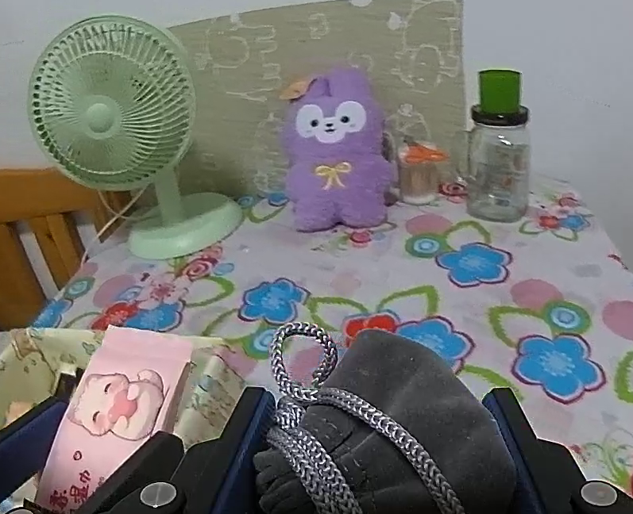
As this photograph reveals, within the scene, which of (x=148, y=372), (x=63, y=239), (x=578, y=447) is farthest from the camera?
(x=63, y=239)

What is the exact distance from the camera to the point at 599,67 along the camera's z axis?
1.951ft

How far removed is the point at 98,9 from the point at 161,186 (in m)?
0.320

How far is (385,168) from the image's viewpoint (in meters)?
0.615

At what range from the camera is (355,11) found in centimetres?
61.7

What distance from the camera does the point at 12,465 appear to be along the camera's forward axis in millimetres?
121

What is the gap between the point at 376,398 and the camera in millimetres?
99

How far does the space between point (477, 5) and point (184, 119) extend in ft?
1.370

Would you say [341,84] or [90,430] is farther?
[341,84]

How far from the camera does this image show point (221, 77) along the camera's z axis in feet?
2.259

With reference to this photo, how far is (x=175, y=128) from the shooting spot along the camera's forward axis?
0.530 metres

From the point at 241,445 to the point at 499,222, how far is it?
0.555m

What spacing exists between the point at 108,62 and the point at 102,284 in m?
0.282

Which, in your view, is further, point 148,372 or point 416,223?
point 416,223

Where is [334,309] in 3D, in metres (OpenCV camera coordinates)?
(0.018, 0.052, 0.480)

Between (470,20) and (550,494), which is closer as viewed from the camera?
(550,494)

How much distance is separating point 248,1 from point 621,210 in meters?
0.674

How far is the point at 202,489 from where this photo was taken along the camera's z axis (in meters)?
0.080

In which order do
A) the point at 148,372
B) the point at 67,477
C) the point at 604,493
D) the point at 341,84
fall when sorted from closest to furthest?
1. the point at 604,493
2. the point at 67,477
3. the point at 148,372
4. the point at 341,84

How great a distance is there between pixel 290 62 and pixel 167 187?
0.811ft

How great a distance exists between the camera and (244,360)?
43.4cm

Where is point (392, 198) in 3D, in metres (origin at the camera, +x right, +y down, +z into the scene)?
(0.107, -0.083, 0.684)

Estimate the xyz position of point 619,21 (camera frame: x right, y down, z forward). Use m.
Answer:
(0.429, -0.353, 0.552)
